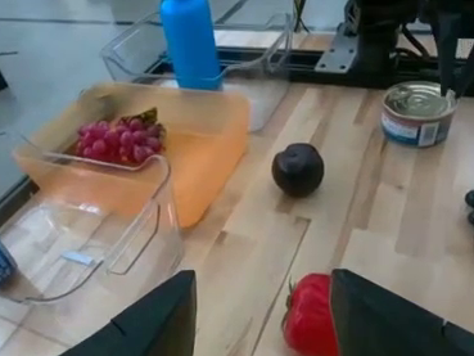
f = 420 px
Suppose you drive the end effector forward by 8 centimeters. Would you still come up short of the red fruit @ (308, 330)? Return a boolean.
True
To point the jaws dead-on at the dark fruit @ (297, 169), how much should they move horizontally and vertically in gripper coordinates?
Right: 6.3 centimeters, down: 5.4 centimeters.
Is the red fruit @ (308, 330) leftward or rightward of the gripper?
Right.
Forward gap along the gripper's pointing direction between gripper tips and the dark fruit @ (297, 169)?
34.0 centimeters.
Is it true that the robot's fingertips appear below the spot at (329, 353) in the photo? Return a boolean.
False.
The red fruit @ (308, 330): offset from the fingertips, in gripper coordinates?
Right: 4.9 centimeters, down: 13.2 centimeters, forward: 16.2 centimeters.
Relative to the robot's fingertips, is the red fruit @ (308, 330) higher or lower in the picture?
Lower.
